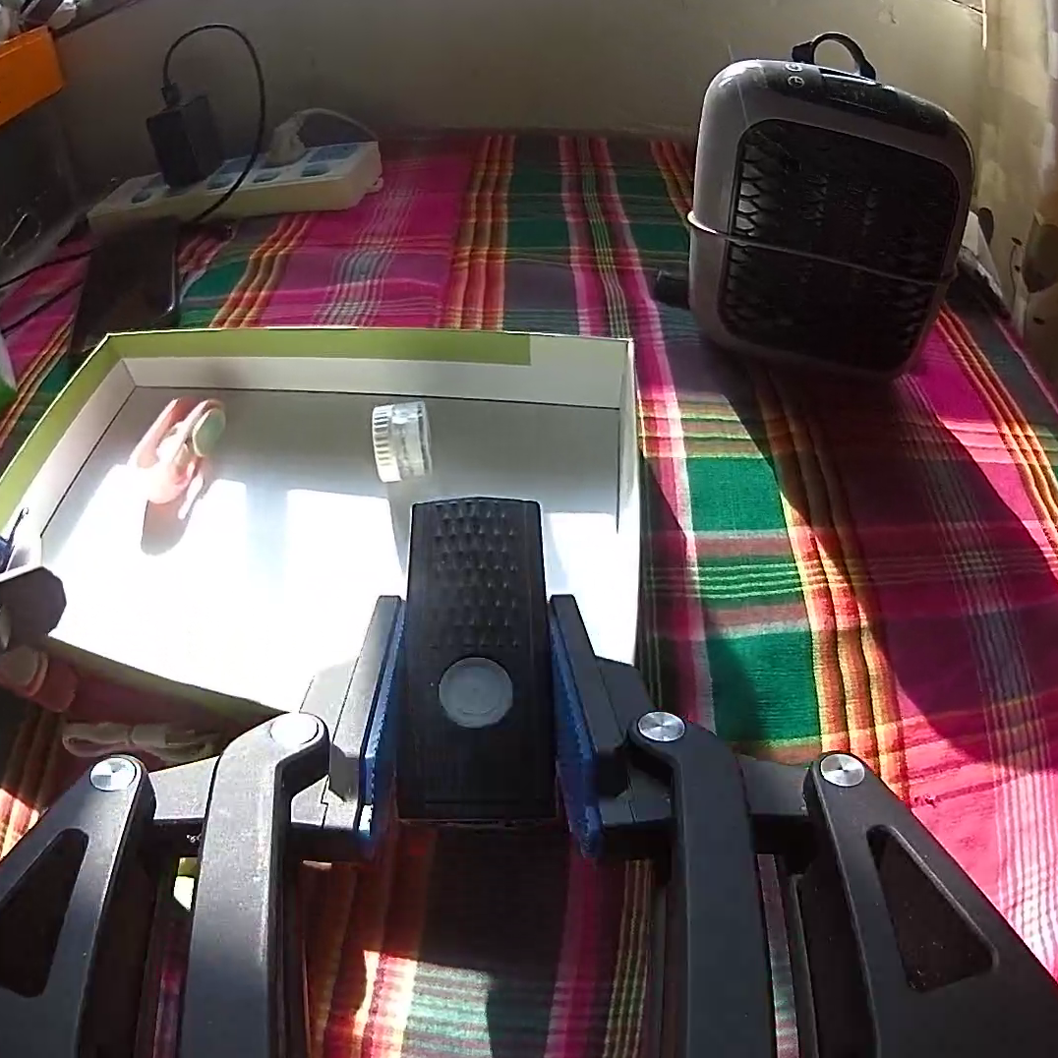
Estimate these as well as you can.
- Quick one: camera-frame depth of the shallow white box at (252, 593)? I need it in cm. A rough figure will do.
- 20 centimetres.
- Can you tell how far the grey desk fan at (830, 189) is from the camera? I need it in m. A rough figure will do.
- 0.18 metres.
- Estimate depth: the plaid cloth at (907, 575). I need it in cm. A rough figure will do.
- 17 centimetres.
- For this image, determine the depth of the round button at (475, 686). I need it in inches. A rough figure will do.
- 4 inches.
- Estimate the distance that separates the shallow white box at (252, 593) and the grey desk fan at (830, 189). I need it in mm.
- 255 millimetres.
